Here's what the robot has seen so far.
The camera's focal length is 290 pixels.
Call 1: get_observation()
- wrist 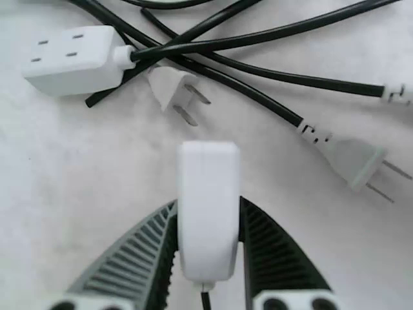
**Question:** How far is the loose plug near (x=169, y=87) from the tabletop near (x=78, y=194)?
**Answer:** About 88 mm

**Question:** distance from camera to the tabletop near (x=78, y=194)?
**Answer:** About 181 mm

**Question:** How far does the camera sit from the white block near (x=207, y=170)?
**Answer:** About 102 mm

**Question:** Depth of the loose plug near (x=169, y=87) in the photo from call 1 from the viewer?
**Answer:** About 156 mm

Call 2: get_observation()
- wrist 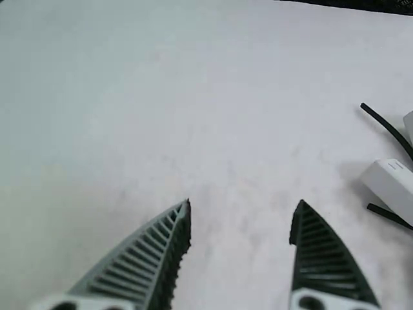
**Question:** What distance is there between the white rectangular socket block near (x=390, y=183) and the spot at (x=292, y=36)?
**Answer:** About 231 mm

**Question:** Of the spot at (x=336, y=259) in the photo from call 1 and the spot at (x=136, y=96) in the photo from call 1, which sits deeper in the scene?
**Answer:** The spot at (x=136, y=96) in the photo from call 1

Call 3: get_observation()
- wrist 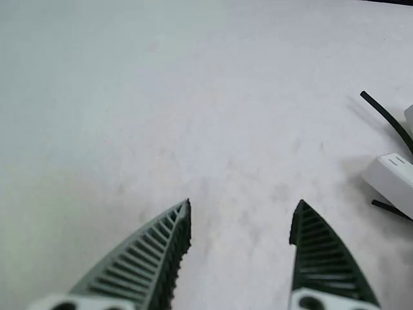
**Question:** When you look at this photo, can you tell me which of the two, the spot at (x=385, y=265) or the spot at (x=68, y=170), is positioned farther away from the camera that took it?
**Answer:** The spot at (x=68, y=170)

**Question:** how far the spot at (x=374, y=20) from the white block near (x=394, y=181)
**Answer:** About 251 mm

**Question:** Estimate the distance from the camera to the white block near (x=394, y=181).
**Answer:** About 198 mm

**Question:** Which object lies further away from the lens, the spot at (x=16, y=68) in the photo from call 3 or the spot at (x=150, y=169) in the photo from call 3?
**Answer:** The spot at (x=16, y=68) in the photo from call 3

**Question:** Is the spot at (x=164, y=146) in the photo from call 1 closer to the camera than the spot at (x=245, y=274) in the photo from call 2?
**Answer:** Yes

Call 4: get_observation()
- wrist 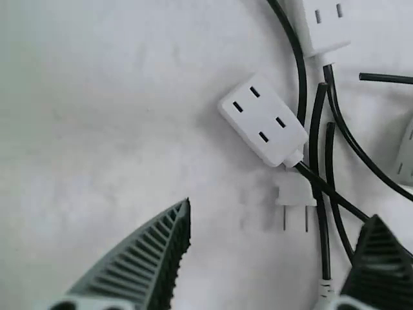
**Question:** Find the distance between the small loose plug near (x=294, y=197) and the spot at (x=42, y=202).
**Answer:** About 160 mm

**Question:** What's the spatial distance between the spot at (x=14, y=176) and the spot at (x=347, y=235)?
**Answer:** About 217 mm

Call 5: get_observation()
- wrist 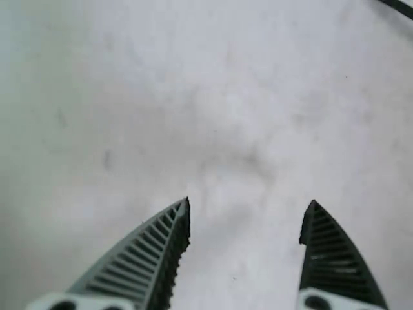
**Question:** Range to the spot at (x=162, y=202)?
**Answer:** About 155 mm

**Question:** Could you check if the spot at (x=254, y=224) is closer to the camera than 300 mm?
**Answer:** Yes

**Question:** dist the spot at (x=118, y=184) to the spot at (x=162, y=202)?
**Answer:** About 25 mm

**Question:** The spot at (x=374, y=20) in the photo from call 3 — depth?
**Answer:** About 355 mm

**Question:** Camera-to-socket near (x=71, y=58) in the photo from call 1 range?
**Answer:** About 148 mm

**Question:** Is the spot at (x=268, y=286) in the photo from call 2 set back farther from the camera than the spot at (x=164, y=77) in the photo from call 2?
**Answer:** No

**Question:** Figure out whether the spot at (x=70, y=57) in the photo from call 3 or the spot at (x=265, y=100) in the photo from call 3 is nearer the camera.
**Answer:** The spot at (x=265, y=100) in the photo from call 3

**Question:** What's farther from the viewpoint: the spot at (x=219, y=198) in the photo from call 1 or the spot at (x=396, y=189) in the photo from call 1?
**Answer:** The spot at (x=396, y=189) in the photo from call 1

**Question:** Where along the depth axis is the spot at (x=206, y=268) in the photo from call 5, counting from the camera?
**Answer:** About 157 mm

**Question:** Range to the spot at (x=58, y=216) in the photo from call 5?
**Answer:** About 158 mm

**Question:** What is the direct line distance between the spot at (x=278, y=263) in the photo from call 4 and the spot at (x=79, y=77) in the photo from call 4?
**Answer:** About 174 mm

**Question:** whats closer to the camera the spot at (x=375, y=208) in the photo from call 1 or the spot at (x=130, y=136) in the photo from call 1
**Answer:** The spot at (x=375, y=208) in the photo from call 1

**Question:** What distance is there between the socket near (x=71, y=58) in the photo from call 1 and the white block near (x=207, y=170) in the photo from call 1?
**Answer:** About 99 mm

